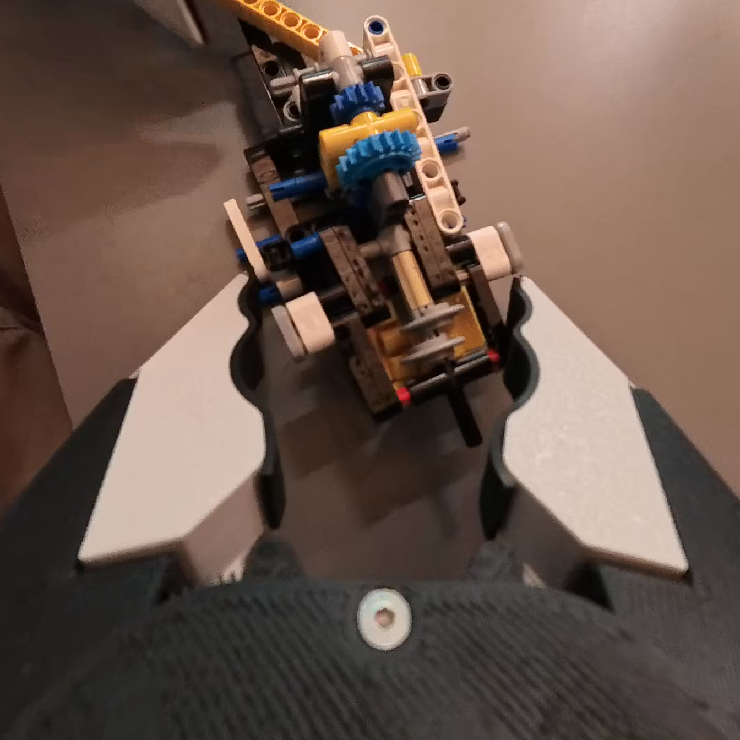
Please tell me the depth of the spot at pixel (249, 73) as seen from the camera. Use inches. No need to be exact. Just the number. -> 6
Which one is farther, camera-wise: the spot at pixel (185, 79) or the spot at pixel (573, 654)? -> spot at pixel (185, 79)
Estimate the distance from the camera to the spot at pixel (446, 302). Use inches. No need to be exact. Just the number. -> 5
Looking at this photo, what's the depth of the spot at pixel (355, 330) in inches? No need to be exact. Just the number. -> 5
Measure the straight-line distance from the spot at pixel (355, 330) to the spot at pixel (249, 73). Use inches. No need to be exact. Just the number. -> 4
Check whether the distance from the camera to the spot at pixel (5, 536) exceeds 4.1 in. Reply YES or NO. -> NO
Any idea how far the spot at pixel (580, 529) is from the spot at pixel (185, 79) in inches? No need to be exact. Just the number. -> 8
